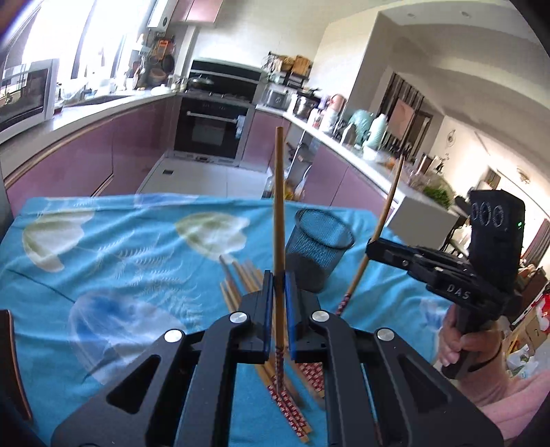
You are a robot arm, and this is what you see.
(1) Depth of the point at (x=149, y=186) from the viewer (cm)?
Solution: Its depth is about 162.3 centimetres.
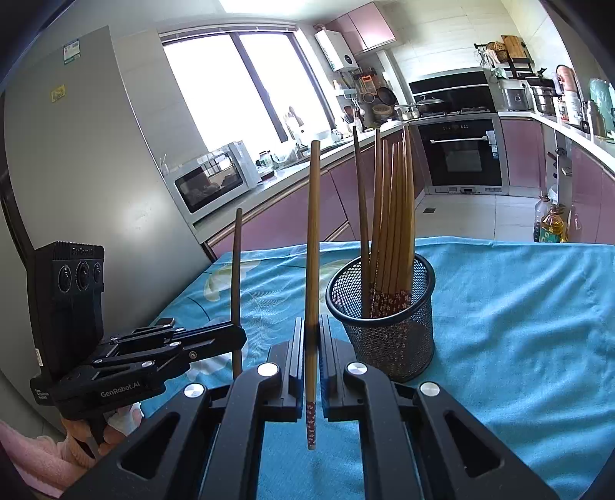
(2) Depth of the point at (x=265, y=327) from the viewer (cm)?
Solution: Its depth is about 34.3 centimetres.
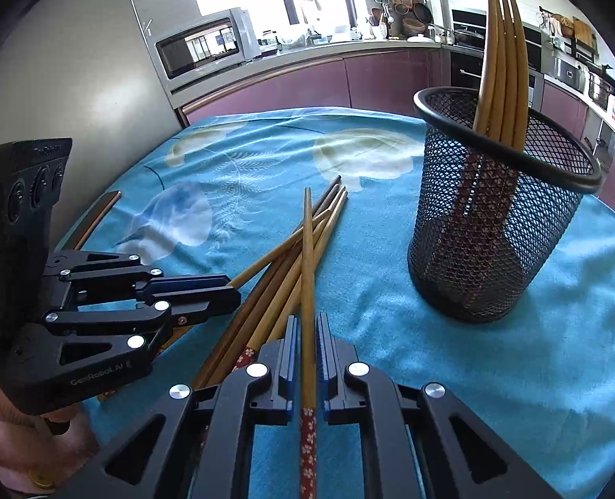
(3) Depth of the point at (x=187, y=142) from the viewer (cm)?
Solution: Its depth is about 39.0 centimetres.
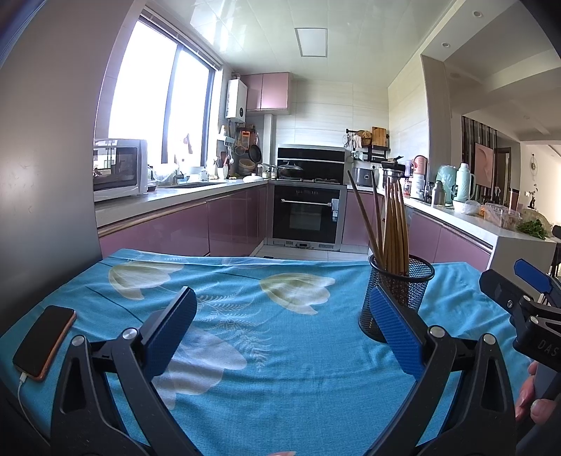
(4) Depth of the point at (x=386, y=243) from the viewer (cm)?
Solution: Its depth is about 27.3 centimetres.
